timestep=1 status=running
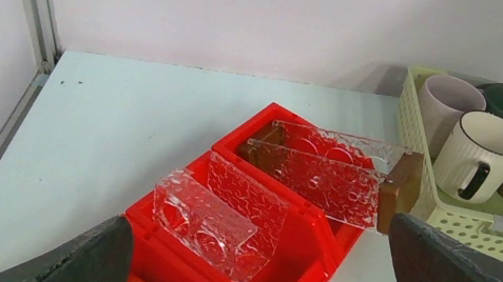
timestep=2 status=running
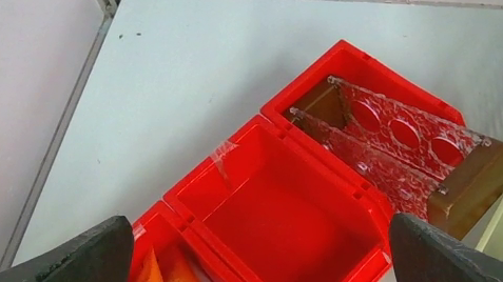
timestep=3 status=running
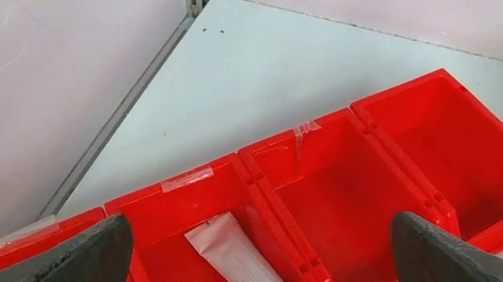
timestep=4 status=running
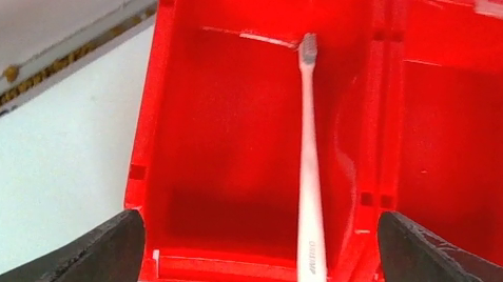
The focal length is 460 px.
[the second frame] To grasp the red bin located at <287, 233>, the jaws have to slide right.
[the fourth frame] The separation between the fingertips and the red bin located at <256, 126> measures 6.3 inches.
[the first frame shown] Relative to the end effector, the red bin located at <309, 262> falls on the right.
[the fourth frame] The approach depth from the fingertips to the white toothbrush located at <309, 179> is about 3.2 inches.
